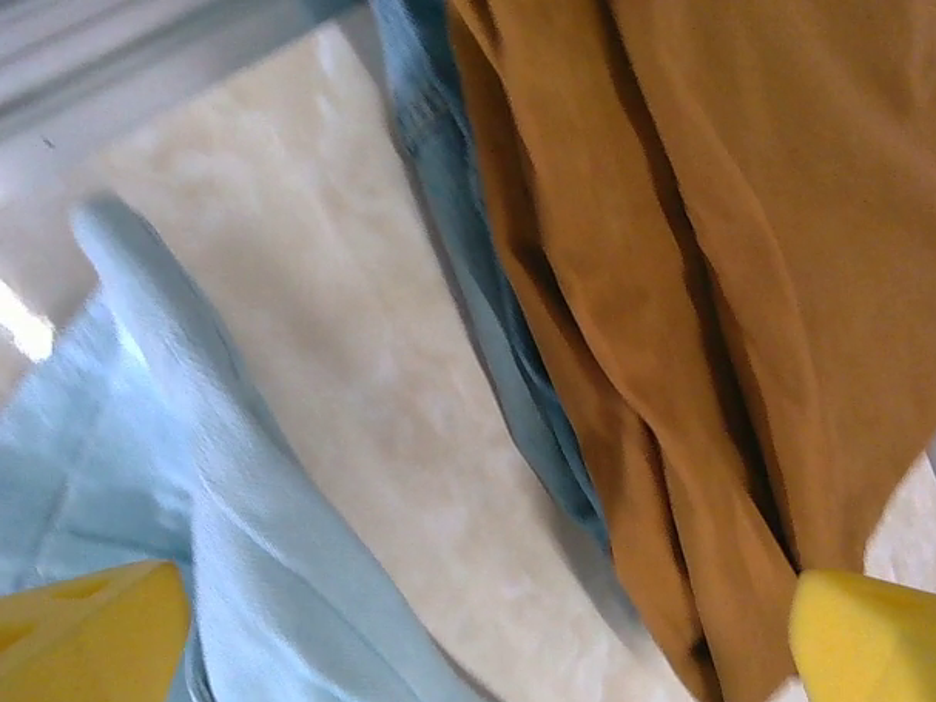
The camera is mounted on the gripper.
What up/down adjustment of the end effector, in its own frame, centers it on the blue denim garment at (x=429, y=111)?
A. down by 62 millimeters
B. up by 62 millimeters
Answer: B. up by 62 millimeters
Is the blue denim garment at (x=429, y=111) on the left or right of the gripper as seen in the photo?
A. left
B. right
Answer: A. left
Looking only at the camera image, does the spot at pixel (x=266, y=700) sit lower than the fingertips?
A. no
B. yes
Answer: B. yes
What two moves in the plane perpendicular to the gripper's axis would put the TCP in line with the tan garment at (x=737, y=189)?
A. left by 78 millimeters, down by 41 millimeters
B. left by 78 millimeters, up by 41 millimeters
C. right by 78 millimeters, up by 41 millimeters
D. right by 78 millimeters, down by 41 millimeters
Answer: C. right by 78 millimeters, up by 41 millimeters
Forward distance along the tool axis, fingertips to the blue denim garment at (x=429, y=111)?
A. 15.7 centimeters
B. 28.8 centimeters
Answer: A. 15.7 centimeters
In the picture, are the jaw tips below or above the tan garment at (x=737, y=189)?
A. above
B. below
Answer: B. below
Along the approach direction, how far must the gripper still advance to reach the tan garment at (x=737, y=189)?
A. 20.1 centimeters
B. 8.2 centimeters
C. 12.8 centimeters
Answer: C. 12.8 centimeters
